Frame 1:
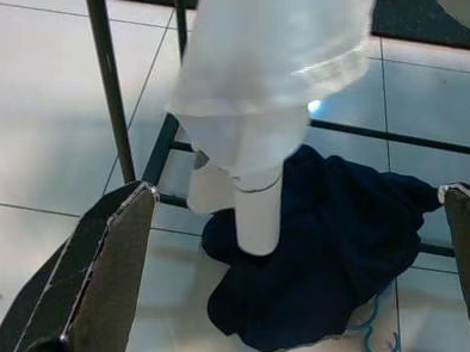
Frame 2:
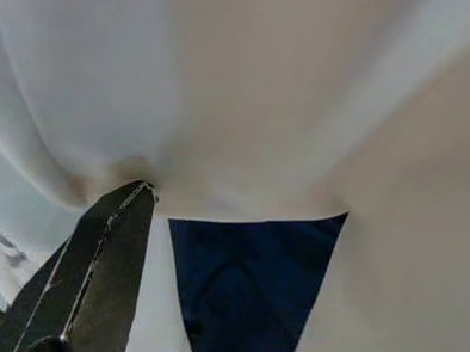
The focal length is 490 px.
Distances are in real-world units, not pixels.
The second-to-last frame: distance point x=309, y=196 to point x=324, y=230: 6 cm.
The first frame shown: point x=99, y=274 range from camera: 8 cm.
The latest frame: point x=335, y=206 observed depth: 10 cm.
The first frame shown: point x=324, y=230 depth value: 78 cm.
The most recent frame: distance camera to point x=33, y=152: 10 cm.
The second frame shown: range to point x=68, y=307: 7 cm.
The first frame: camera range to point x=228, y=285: 84 cm.
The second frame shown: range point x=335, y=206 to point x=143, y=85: 5 cm.
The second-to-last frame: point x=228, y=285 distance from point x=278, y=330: 11 cm.
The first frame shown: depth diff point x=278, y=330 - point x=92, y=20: 27 cm.
